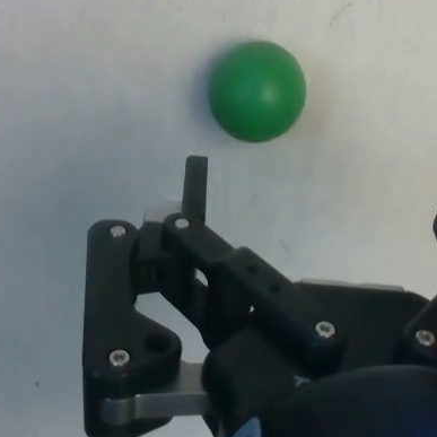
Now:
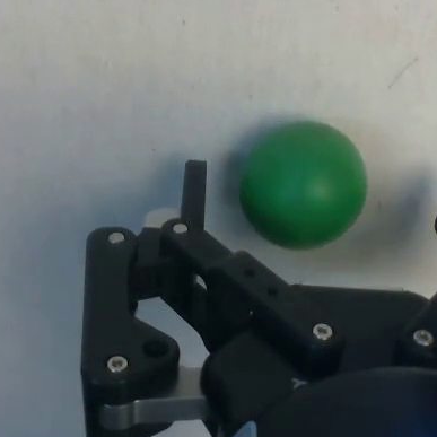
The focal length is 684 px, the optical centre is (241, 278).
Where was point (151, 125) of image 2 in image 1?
[145, 37]
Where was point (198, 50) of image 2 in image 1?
out of view
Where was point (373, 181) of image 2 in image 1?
[314, 102]
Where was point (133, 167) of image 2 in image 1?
[128, 72]
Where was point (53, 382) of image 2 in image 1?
[45, 259]
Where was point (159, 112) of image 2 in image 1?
[152, 27]
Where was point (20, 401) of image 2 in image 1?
[15, 275]
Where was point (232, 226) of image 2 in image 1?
[202, 131]
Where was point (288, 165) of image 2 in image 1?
[246, 69]
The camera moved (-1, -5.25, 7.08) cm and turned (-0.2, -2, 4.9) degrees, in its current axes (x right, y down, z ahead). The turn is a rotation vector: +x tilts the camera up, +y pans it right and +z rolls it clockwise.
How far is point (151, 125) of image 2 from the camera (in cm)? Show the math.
In image 1: (145, 37)
Lens distortion: small
With the camera's turn undone = (145, 37) rotated by (0.2, 2, -4.9) degrees = (149, 44)
Shift in y = 44 - 125 = -81 px
Pixels from centre = 44 - 278 = -234 px
Depth = (focal length * move down - pixels from centre * move ahead) / shift = (684 * (-5.25) - (-234) * 7.08) / (-81) = (-3591 - (-1656.72)) / (-81) = -1934.28 / (-81) = 23.9 cm
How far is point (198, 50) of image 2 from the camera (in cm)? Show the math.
In image 1: out of view, so can't triangulate
Depth by eye ~ 22.4 cm
